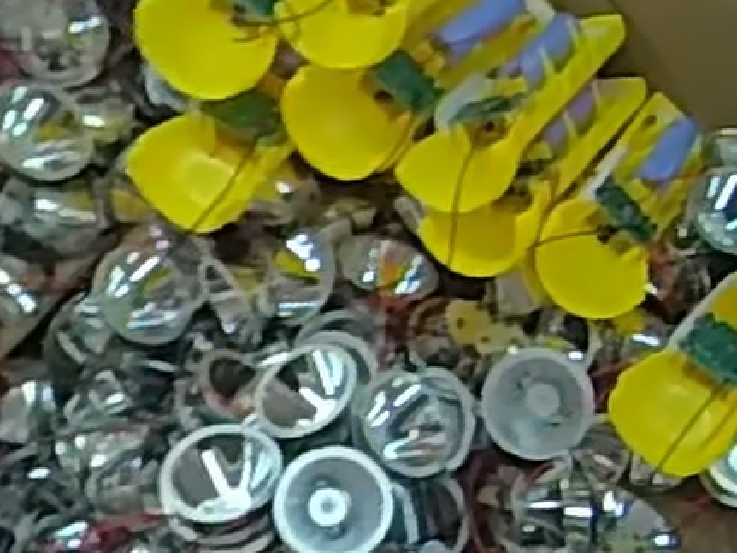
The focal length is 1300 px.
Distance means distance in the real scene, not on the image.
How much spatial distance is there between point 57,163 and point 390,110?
154 mm

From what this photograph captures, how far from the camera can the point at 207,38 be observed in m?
0.546

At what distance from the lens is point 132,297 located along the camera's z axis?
605 millimetres

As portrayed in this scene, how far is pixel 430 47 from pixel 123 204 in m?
0.150

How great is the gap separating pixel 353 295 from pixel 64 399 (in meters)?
0.131

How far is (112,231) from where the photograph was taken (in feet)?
2.005

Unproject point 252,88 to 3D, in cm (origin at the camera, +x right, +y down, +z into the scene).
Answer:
(-4.4, -7.5, 55.8)

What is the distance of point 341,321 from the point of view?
57.5 cm

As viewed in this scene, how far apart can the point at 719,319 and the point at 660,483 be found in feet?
0.245

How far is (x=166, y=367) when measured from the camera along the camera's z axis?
2.004ft

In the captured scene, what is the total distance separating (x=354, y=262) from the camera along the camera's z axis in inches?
22.76

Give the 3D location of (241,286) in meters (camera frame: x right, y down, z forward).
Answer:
(-0.052, 0.005, 0.589)

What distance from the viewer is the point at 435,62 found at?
58.5 cm

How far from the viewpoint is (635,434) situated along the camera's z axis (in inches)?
20.32

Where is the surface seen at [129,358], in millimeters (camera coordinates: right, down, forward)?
(-102, 38, 609)

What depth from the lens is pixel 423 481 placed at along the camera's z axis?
1.725ft

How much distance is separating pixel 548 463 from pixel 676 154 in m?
0.168
